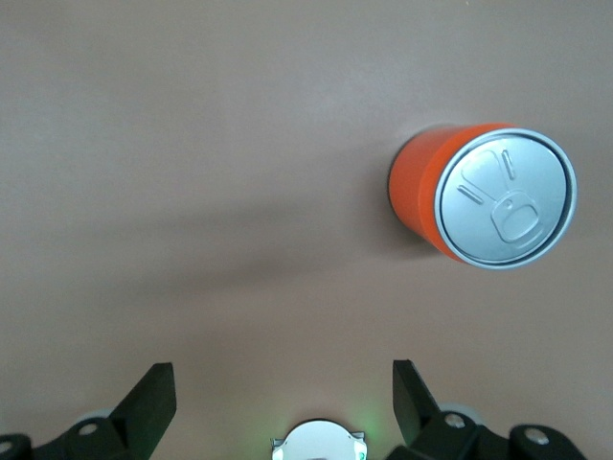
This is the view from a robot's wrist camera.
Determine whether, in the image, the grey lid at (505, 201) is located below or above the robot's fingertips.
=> above
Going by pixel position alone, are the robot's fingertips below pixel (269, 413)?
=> no
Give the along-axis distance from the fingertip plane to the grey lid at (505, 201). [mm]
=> around 269 mm
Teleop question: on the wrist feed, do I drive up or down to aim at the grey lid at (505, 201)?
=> up
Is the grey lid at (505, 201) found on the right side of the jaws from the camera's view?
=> yes
